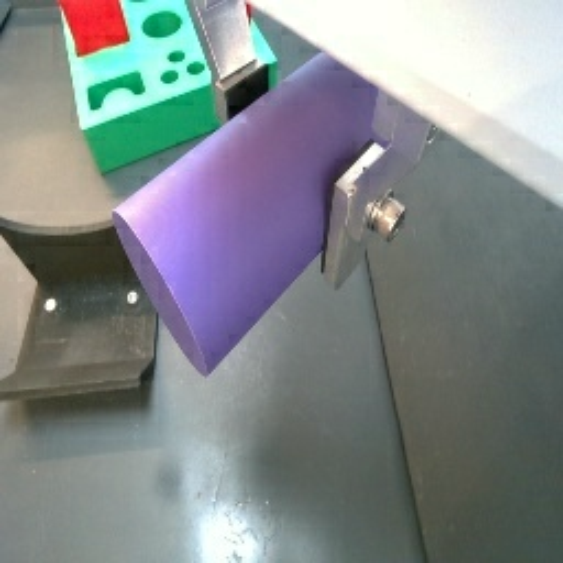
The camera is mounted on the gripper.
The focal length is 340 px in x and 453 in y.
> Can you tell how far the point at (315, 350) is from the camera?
0.310m, roughly.
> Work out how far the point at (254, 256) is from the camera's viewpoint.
It's about 0.107m away.
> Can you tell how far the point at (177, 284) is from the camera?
Somewhere near 0.095m.
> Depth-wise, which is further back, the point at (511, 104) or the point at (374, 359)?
The point at (374, 359) sits farther back.
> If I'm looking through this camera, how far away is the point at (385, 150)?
0.104m, roughly.
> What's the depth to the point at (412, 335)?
Around 0.285m.
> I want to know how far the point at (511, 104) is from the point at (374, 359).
Approximately 0.269m.
